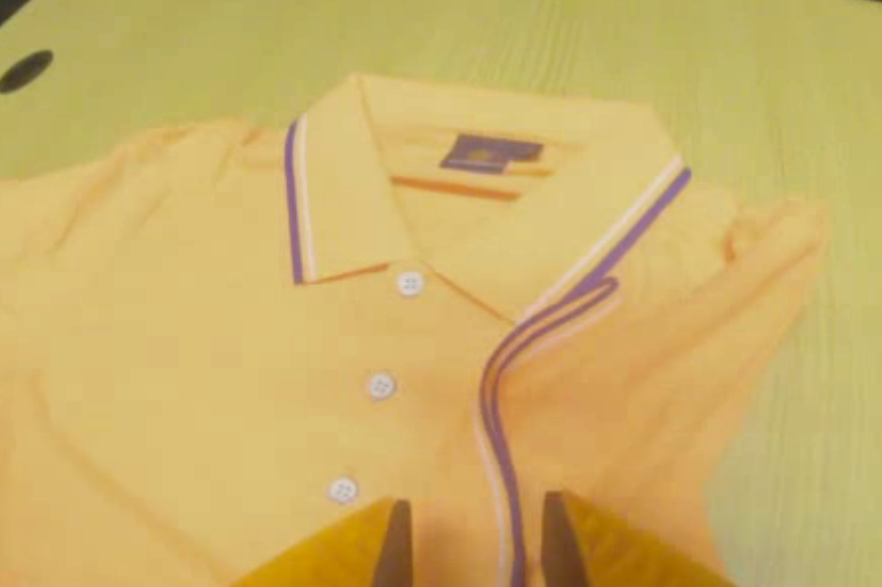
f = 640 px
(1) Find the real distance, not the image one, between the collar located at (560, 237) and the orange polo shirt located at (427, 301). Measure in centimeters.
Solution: ~6.0 cm.
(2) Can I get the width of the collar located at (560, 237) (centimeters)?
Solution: ~16.0 cm.
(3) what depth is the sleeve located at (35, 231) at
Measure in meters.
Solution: ~0.272 m.
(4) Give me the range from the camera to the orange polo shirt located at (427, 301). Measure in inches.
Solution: ~9.3 in.
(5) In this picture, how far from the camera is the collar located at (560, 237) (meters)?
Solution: ~0.252 m.
